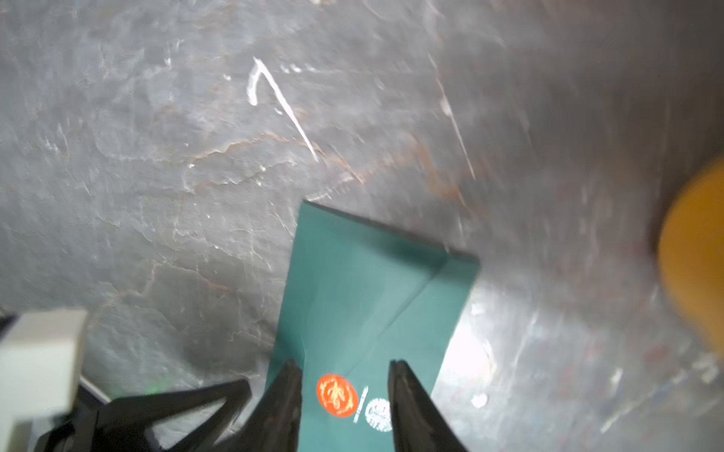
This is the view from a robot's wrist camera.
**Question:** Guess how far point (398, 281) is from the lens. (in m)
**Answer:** 0.148

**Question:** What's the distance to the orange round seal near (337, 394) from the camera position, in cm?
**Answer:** 17.3

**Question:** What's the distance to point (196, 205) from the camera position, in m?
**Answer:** 0.187

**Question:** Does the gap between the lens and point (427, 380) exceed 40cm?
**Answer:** No.

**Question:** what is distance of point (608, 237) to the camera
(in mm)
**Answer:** 114

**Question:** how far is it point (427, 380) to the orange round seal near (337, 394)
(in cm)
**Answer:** 6.3

